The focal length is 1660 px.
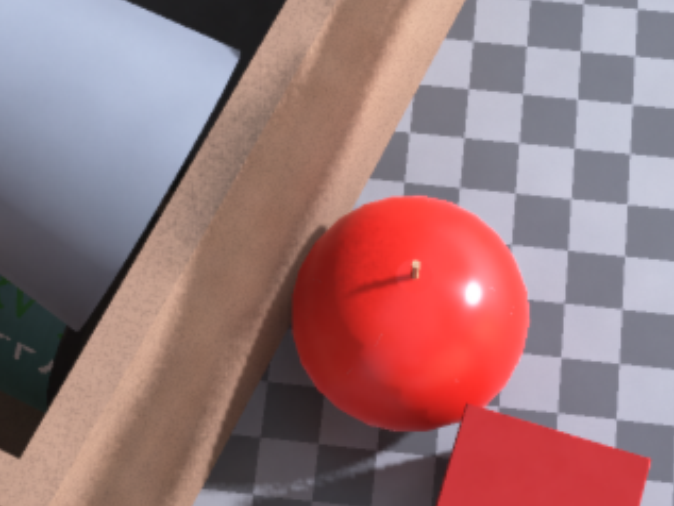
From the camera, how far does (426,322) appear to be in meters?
0.506

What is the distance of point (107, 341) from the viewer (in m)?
0.397

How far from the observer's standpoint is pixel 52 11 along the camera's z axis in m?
0.412

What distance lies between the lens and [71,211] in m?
0.405

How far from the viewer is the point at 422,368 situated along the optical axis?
50.8 centimetres

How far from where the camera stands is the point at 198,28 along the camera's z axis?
1.840 feet

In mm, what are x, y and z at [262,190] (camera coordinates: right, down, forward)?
(-20, -17, 447)

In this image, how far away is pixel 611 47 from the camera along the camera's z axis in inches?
24.34

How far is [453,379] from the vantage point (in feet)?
1.678

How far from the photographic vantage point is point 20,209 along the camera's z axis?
40.8 centimetres
